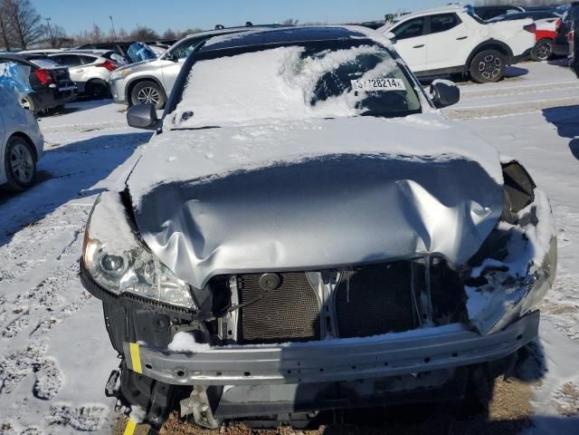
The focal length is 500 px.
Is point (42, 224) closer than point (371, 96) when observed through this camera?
No

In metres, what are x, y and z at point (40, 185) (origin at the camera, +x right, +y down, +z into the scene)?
(-3.33, -0.43, 6.66)

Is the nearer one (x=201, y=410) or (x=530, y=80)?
(x=201, y=410)

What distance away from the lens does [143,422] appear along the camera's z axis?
2.14 metres

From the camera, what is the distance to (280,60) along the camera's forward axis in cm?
355

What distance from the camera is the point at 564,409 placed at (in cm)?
228

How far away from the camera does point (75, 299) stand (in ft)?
11.9

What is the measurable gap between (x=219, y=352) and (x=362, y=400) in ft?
2.07

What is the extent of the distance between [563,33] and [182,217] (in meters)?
10.2

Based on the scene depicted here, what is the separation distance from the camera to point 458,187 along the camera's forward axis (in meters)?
2.05

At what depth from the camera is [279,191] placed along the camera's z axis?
80.4 inches

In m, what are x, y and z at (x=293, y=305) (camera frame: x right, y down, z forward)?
(0.02, 0.36, 2.04)

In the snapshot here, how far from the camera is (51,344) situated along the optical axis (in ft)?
10.1

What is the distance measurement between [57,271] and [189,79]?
192 centimetres

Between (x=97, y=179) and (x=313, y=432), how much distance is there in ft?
17.7

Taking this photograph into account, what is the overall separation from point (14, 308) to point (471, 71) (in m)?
11.6

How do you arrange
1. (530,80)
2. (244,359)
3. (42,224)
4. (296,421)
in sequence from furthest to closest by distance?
(530,80)
(42,224)
(296,421)
(244,359)

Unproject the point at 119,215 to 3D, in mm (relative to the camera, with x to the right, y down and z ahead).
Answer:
(-706, -9, 2074)

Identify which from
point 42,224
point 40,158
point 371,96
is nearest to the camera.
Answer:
point 371,96

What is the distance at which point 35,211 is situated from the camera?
222 inches

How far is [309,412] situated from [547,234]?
1.24 metres

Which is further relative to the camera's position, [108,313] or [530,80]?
[530,80]

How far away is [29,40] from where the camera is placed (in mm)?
49719
